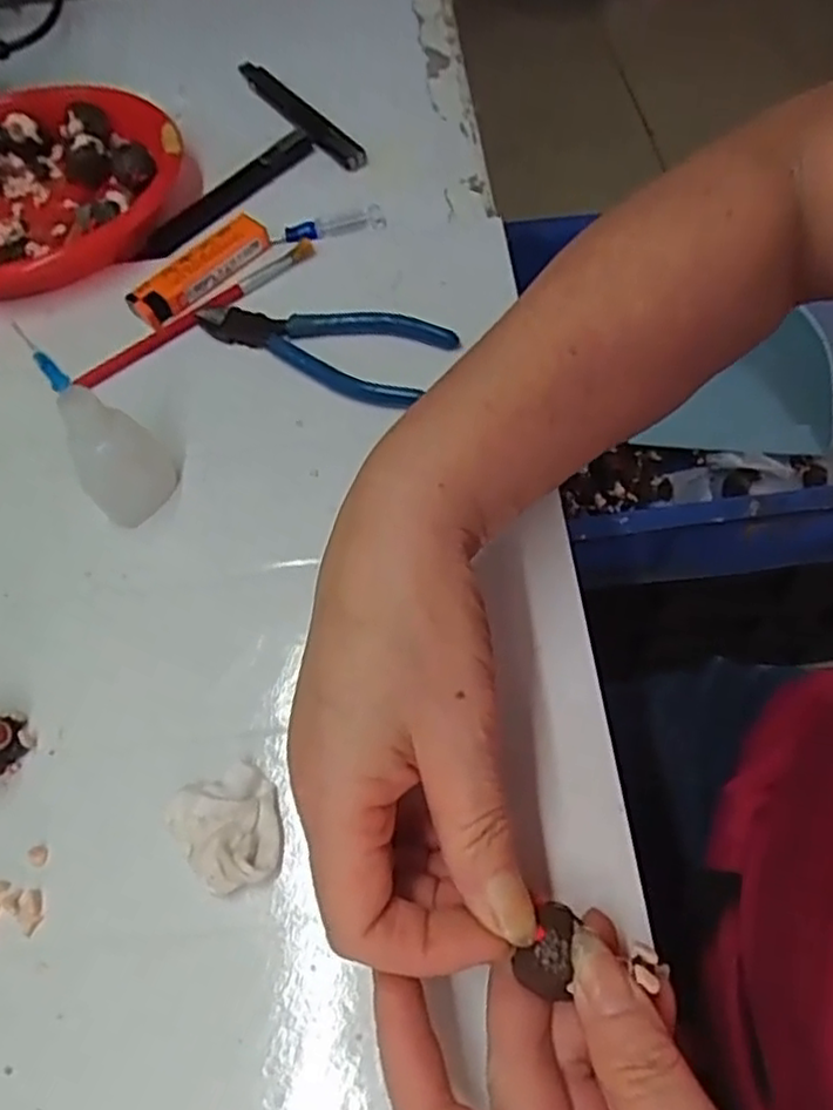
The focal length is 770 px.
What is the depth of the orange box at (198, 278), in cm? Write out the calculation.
Opposite edges: (137, 317), (263, 225)
Real size across the line of sight ≈ 8.0 cm
Size in the image = √((263 - 137)² + (317 - 225)²) = 156 px
Distance = focal length × real size / size in the image = 770 × 8.0 / 156 = 39.5 cm
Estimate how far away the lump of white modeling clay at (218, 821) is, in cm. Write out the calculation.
Opposite edges: (211, 781), (256, 886)
Real size across the line of sight ≈ 4.0 cm
Size in the image = √((256 - 211)² + (886 - 781)²) = 114 px
Distance = focal length × real size / size in the image = 770 × 4.0 / 114 = 27.0 cm
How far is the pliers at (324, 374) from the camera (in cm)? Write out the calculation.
Opposite edges: (197, 313), (459, 348)
Real size across the line of sight ≈ 12.6 cm
Size in the image = √((459 - 197)² + (348 - 313)²) = 264 px
Distance = focal length × real size / size in the image = 770 × 12.6 / 264 = 36.8 cm
